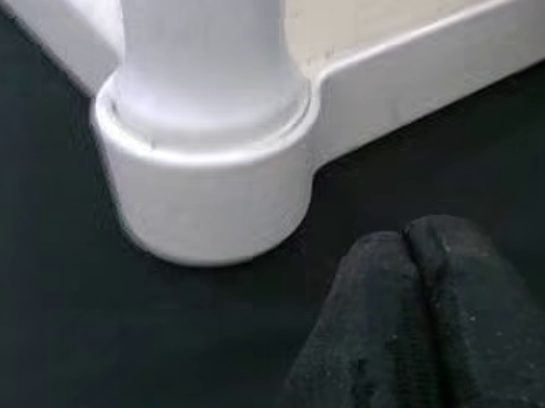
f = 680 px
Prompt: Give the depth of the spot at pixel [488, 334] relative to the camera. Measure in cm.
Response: I'd say 6.6 cm.

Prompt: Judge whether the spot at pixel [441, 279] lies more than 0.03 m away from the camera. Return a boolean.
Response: True

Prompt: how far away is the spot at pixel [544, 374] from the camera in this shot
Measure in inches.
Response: Close to 2.4 in.

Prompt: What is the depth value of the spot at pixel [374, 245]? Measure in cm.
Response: Looks like 8.7 cm.

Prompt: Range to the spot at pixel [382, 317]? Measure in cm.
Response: It's about 6.9 cm away.

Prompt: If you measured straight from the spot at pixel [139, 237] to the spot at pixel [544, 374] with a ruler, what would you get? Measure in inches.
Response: About 5.8 in apart.

